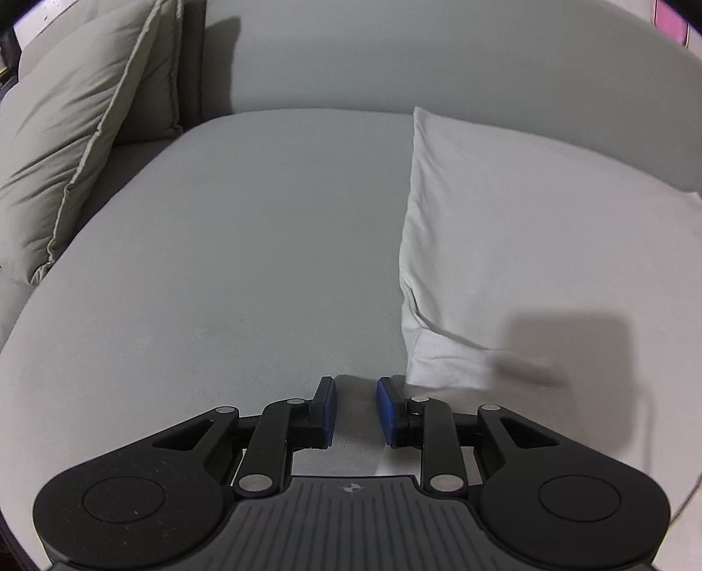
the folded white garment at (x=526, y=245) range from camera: 206 mm
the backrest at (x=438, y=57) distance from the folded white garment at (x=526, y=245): 281 mm
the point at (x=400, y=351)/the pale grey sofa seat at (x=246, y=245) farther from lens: the pale grey sofa seat at (x=246, y=245)
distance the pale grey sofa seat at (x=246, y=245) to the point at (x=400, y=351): 137 mm
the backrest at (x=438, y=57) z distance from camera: 300 mm
